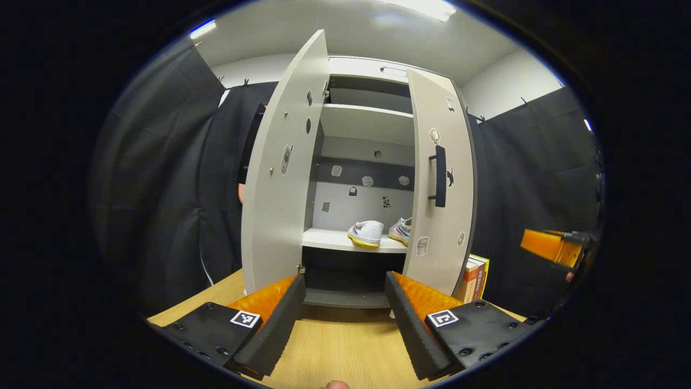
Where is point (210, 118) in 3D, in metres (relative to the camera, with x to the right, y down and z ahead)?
(-0.877, -0.581, 0.780)

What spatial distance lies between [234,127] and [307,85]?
2.867ft

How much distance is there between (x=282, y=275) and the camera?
0.958 ft

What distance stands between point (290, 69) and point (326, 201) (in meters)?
0.578

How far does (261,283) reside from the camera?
7.69 inches

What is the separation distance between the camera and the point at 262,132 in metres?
0.189

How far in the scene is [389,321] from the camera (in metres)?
0.456

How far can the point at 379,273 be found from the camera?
2.367ft

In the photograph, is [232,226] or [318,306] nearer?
[318,306]

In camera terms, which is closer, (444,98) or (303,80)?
(303,80)

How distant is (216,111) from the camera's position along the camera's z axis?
819 mm

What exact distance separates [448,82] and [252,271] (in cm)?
79.6

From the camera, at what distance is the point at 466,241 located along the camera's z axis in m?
0.385

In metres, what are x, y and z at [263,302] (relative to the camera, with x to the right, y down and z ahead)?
(-0.054, 0.081, 0.086)

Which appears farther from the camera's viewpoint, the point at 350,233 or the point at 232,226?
the point at 232,226

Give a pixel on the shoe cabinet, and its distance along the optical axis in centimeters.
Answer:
(372, 86), 52.1 centimeters

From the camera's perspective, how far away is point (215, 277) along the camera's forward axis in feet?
2.454

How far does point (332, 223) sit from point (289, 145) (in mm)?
501
